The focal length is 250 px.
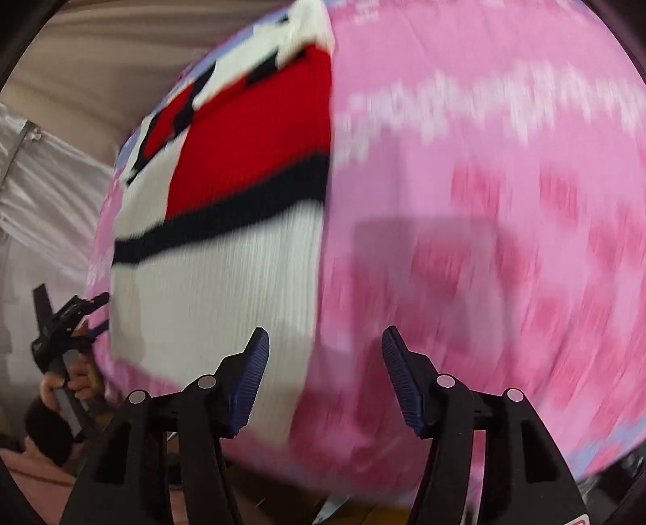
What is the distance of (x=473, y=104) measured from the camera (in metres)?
0.126

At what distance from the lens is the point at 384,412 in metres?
0.133

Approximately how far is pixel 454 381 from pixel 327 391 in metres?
0.102

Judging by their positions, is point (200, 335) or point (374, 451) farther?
point (200, 335)

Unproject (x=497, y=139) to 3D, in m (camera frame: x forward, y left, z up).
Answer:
(0.118, -0.117, 0.089)

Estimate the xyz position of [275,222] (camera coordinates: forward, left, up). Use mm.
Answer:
(180, 34, 37)

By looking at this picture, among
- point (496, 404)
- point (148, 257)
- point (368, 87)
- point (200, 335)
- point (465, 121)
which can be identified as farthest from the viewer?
point (148, 257)

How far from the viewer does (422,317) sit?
0.134 meters

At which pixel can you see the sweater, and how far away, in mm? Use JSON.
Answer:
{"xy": [227, 259], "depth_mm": 201}

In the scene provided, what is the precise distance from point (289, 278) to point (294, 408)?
9.5cm

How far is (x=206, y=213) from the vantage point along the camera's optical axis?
225 mm

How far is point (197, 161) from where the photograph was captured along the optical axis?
25.3 cm

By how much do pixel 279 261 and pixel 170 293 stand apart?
0.525 feet

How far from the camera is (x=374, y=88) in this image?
6.49 inches

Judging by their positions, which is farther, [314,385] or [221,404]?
[314,385]

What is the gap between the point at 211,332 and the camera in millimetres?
205

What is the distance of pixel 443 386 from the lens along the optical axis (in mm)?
69

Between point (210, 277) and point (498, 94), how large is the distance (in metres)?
0.289
